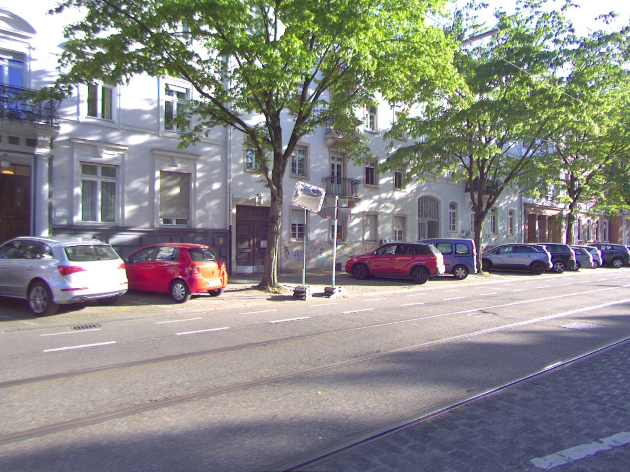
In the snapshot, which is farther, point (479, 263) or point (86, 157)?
point (479, 263)

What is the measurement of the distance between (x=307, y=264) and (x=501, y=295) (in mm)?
9749

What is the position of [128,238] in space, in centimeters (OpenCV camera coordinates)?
(-711, 8, 1440)

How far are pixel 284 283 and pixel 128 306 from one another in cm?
576

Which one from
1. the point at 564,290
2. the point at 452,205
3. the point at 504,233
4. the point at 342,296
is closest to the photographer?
the point at 342,296

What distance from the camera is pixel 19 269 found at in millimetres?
8159

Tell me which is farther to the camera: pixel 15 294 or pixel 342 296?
pixel 342 296

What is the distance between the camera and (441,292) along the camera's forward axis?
1293cm

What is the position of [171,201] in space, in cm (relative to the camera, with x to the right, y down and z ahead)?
(-592, -136, 1565)

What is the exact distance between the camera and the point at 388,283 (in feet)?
49.4

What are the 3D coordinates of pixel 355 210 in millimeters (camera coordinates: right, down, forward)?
(2248, -1382, 21834)

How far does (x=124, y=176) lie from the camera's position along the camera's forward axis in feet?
47.4

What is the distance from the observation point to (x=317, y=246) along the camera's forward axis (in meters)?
20.1

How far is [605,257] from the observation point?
30.0 metres

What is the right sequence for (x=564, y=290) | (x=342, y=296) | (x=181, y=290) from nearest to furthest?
(x=181, y=290) < (x=342, y=296) < (x=564, y=290)

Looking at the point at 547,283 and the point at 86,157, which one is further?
the point at 547,283

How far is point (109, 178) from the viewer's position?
14266 millimetres

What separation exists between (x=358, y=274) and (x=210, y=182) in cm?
747

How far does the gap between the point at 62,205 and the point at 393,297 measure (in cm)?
1166

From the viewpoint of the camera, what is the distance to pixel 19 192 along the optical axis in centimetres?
1622

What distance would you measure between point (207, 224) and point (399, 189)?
1259cm

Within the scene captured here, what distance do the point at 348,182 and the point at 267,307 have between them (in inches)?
502

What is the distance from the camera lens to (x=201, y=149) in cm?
1636
